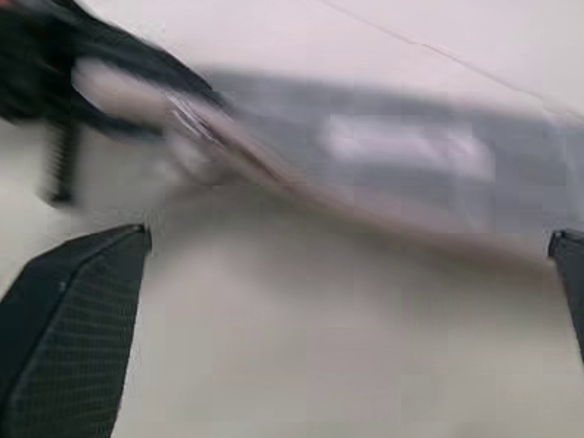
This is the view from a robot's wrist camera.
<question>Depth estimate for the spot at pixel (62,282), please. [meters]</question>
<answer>It's roughly 0.072 m from the lens.</answer>
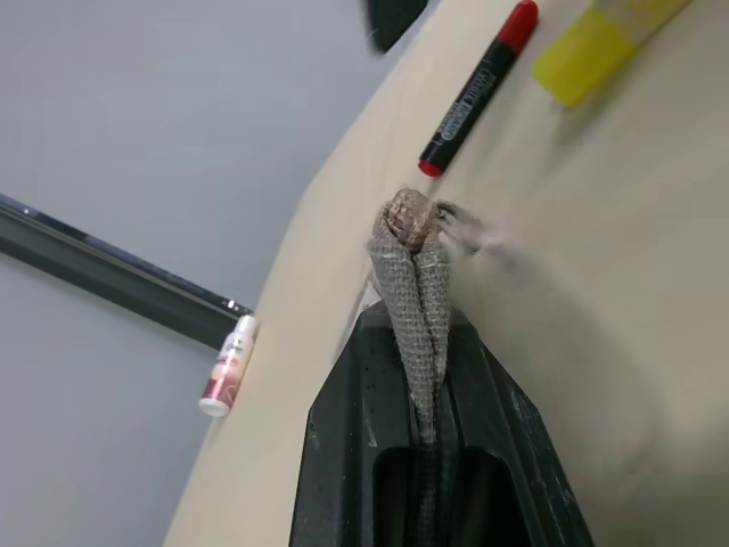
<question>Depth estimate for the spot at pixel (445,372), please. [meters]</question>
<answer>It's roughly 0.066 m from the lens.</answer>
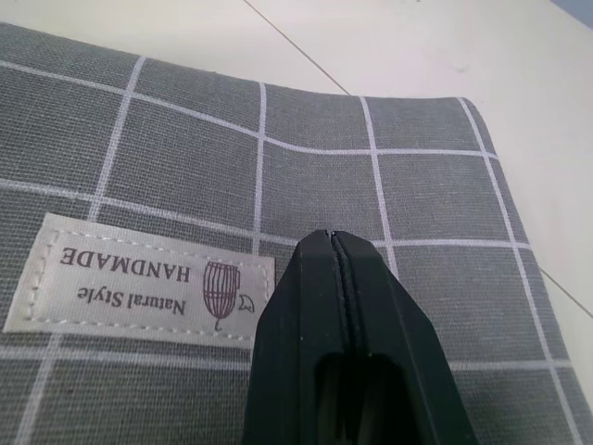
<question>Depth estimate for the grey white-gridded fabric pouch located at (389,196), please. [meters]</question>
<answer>It's roughly 0.122 m from the lens.</answer>
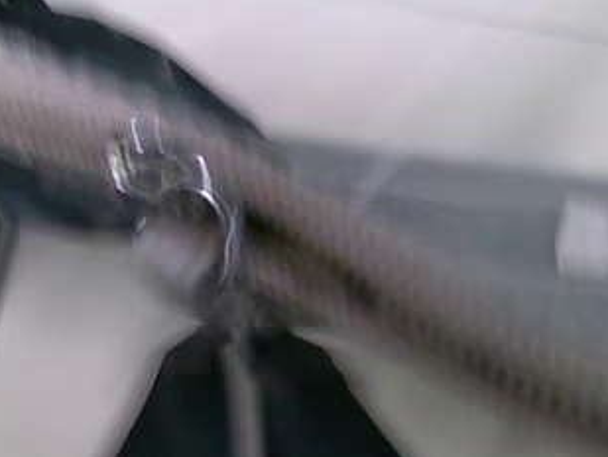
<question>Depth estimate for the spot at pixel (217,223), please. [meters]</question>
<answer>It's roughly 0.079 m from the lens.</answer>
